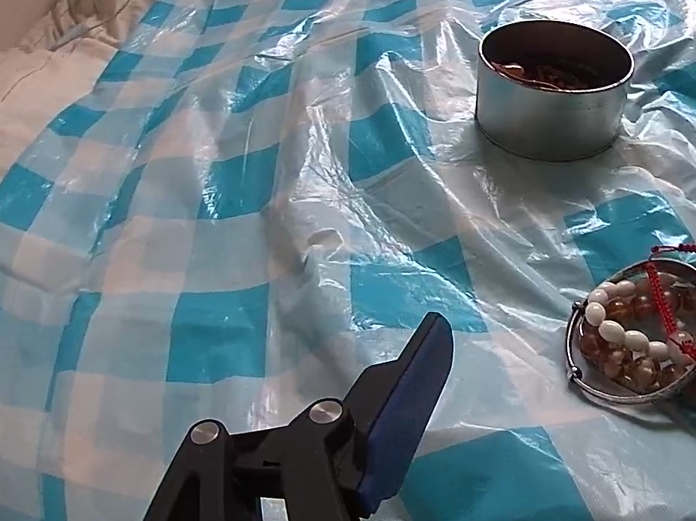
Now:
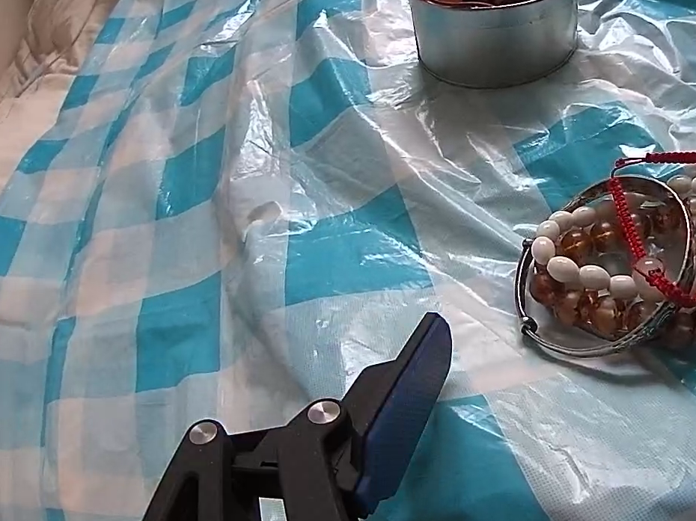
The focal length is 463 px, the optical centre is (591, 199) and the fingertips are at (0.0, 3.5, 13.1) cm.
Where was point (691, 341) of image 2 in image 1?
out of view
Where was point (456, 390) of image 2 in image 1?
[516, 420]
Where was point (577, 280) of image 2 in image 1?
[622, 341]
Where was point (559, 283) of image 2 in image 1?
[606, 342]
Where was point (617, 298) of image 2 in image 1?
[653, 359]
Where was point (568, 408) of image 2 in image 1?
[612, 443]
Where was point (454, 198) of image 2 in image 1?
[510, 257]
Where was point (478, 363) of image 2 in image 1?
[533, 401]
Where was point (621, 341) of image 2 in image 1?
[658, 394]
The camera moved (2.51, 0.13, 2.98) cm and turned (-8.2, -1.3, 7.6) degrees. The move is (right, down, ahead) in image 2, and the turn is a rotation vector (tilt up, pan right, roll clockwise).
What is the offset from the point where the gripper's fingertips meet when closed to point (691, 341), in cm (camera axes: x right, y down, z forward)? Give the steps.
Same point in image 1: out of view, so can't triangulate
Depth by eye ≈ 13.5 cm
Right of the camera ≈ 3.0 cm
Down from the camera ≈ 4.3 cm
From the fingertips = (right, down, depth) − fingertips = (3.0, 4.3, 13.5) − (0.0, 3.5, 13.1) = (3.0, 0.8, 0.4) cm
Between the fingers? maybe
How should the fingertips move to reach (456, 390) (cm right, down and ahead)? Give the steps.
Same point in image 1: (516, 420)
Lens distortion: too large to triangulate
Depth by eye ≈ 11.3 cm
Right of the camera ≈ -3.7 cm
Down from the camera ≈ 5.1 cm
From the fingertips = (right, down, depth) − fingertips = (-3.7, 5.1, 11.3) − (0.0, 3.5, 13.1) = (-3.7, 1.6, -1.8) cm
Between the fingers? maybe
